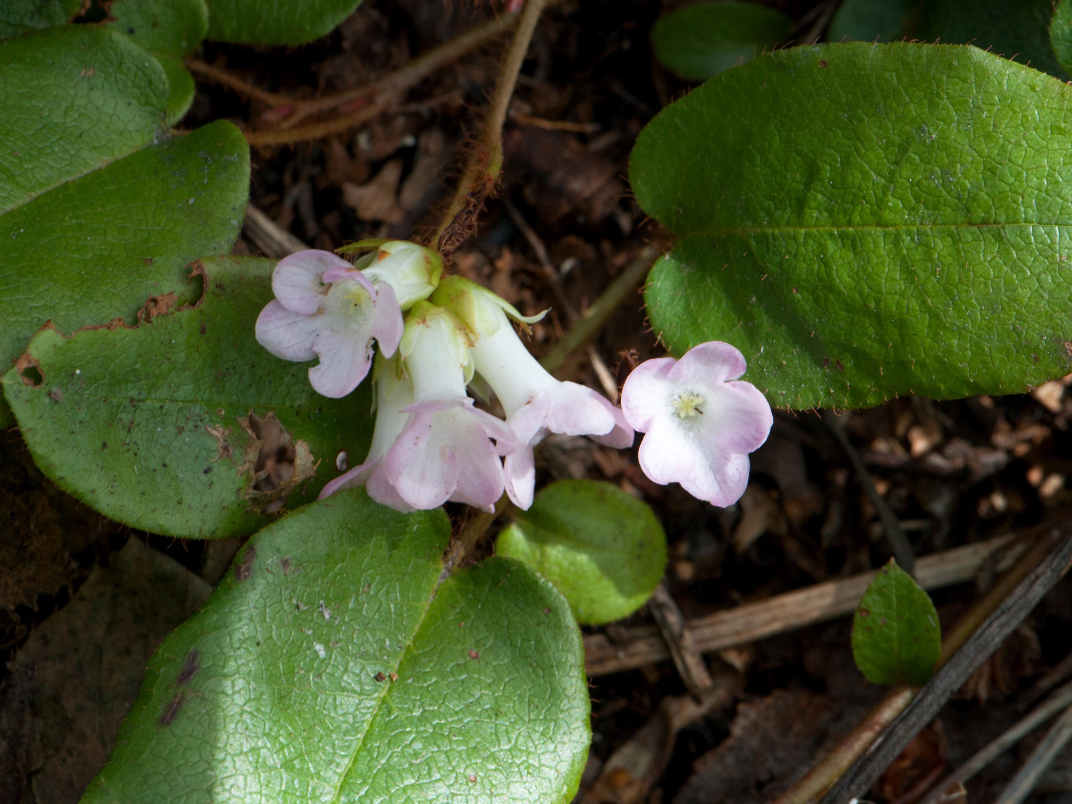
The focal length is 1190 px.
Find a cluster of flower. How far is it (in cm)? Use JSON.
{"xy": [484, 365], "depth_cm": 9.5}
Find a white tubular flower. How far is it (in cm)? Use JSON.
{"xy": [525, 384], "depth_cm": 9.3}
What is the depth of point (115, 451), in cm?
9.1
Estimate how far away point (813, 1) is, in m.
0.13
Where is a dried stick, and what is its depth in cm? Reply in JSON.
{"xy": [787, 610], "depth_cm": 12.4}
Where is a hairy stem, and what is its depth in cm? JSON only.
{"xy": [601, 309], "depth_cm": 12.0}
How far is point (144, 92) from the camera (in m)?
0.10
